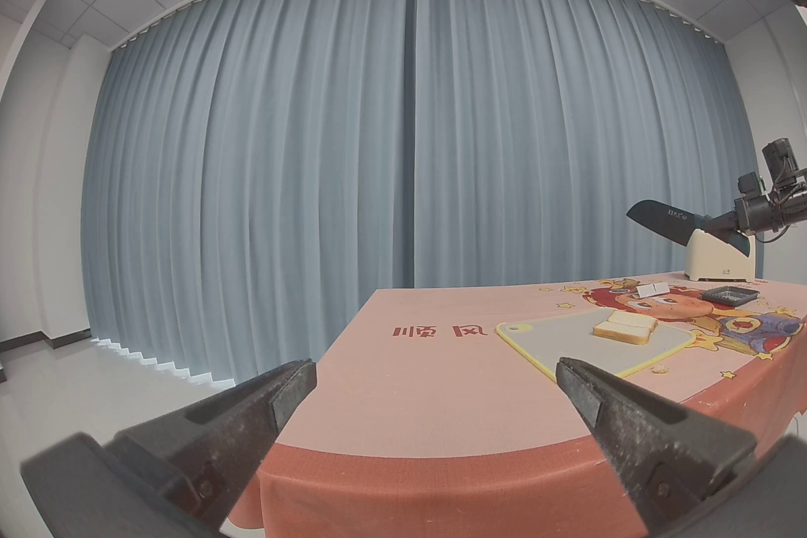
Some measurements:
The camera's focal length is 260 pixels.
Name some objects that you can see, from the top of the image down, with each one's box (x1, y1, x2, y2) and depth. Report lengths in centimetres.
small white box: [636, 283, 670, 298]; 47.5 cm
grey cutting board: [497, 308, 694, 380]; 32.1 cm
bread slice: [607, 310, 658, 331]; 33.6 cm
bread slice: [593, 321, 651, 345]; 30.7 cm

